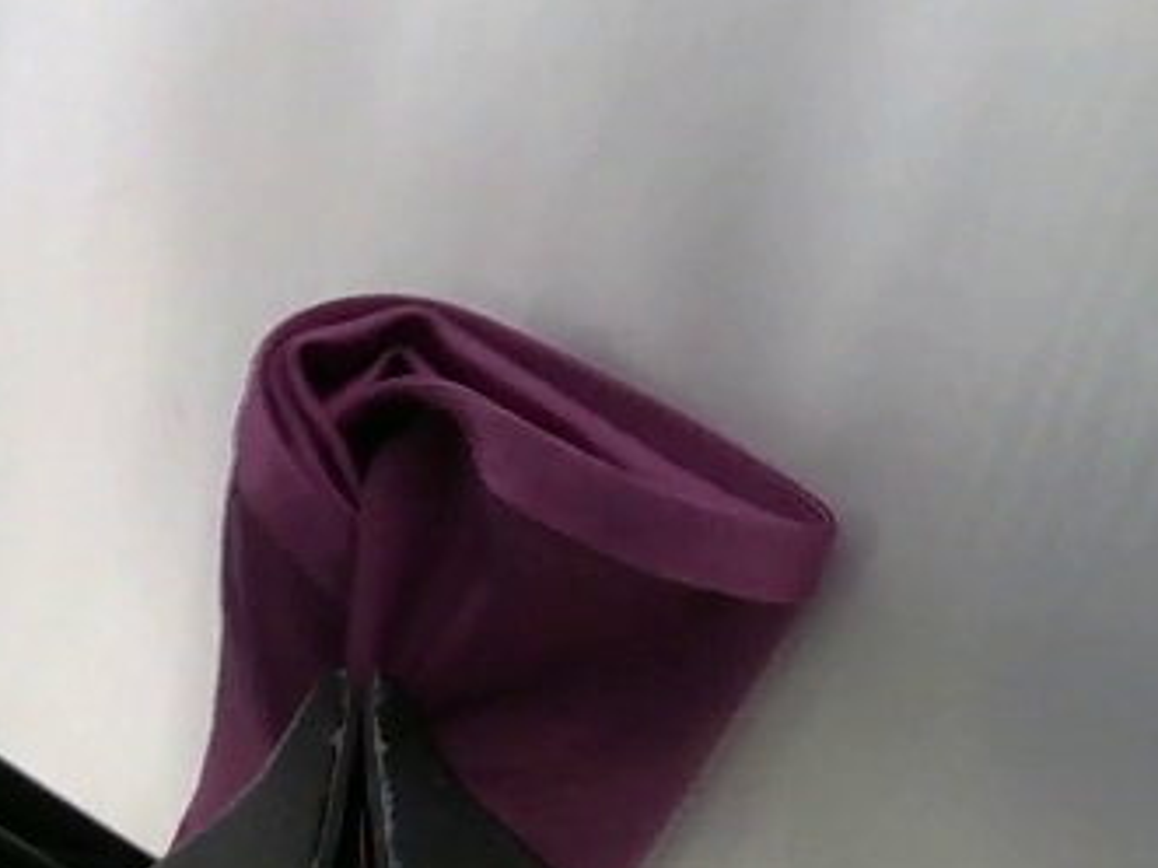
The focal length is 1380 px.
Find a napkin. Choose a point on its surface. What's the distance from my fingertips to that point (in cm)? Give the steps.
Where the fingertips would meet: pixel (353, 714), depth ≈ 14.9 cm
Napkin: pixel (551, 554), depth ≈ 13.8 cm
Ahead = object depth - fingertip depth = 13.8 - 14.9 = -1.1 cm
Right of the fingertips ≈ 2.0 cm
Down from the fingertips ≈ -1.7 cm
Total distance = sqrt(ahead^2 + right^2 + down^2) = sqrt((-1.1)^2 + 2.0^2 + (-1.7)^2) = 2.8 cm
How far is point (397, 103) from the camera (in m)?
0.203
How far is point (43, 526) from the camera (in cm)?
31.8
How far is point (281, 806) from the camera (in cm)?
10.5
